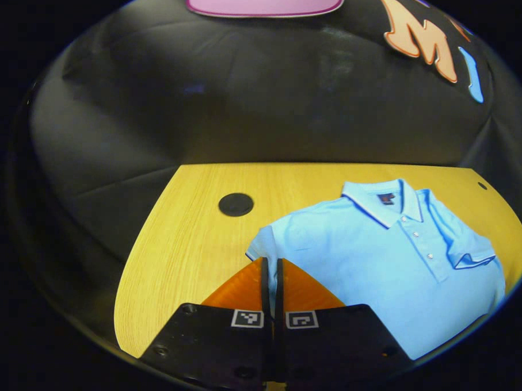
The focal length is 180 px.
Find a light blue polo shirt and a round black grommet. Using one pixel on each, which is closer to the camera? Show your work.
Light blue polo shirt: at (385, 253), depth ≈ 19.6 cm
Round black grommet: at (236, 204), depth ≈ 26.5 cm
Depths: 19.6 < 26.5
Closer: light blue polo shirt
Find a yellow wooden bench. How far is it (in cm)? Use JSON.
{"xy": [178, 247], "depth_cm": 20.0}
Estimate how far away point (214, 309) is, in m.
0.065
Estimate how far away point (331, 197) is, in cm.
28.3
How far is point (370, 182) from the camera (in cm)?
32.3
